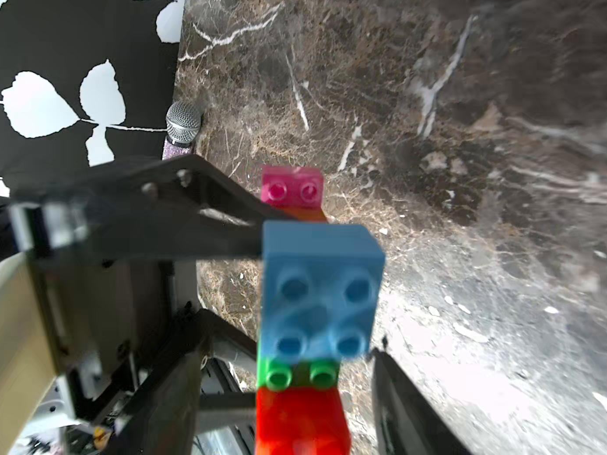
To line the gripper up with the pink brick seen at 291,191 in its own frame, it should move 4 mm to the right and 30 mm up.
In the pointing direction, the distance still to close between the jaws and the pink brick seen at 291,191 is 62 mm.
